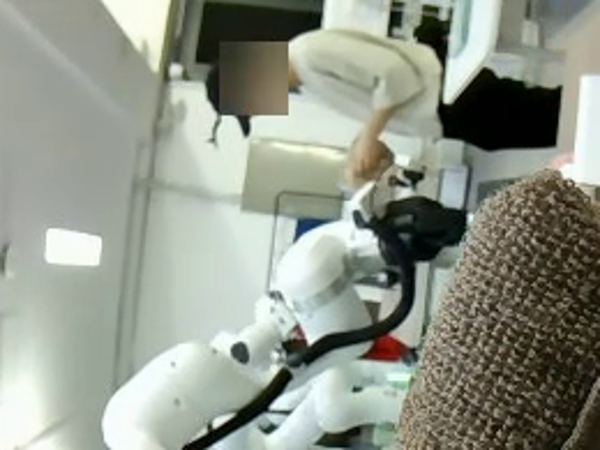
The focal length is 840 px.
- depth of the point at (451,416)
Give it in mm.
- 108 mm
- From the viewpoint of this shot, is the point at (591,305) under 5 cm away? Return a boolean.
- False
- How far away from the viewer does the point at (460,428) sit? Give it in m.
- 0.107 m
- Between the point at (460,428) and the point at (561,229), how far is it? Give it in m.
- 0.029 m
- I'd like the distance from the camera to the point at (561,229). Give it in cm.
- 10.5 cm
